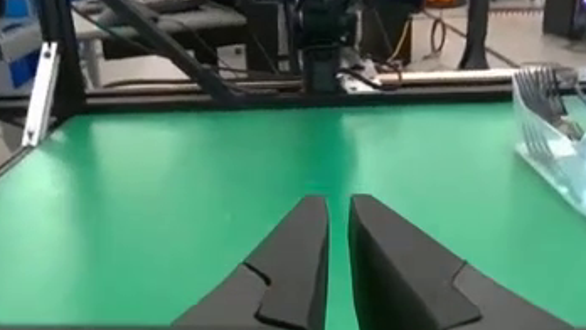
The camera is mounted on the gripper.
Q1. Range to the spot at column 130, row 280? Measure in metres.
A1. 0.390 m

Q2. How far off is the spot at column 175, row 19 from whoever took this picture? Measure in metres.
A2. 1.191 m

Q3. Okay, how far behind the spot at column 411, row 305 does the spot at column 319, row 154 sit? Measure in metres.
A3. 0.519 m

